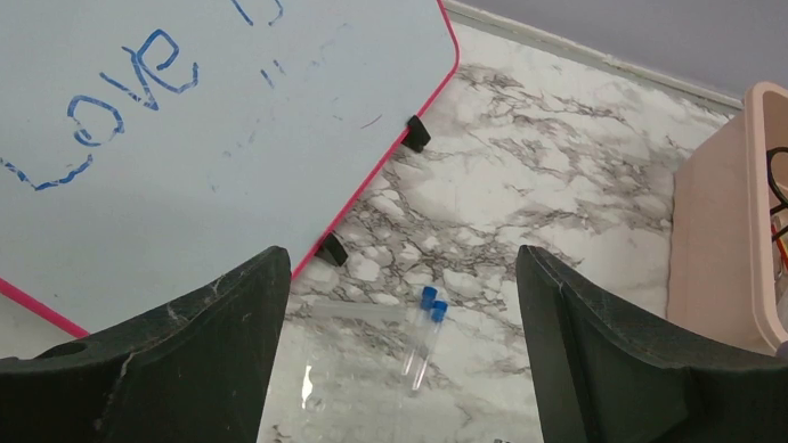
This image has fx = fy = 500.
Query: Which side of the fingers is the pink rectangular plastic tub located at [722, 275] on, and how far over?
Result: Right by 27.1 centimetres
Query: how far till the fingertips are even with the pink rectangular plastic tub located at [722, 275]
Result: 14.4 centimetres
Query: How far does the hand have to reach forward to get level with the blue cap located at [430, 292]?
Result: 13.8 centimetres
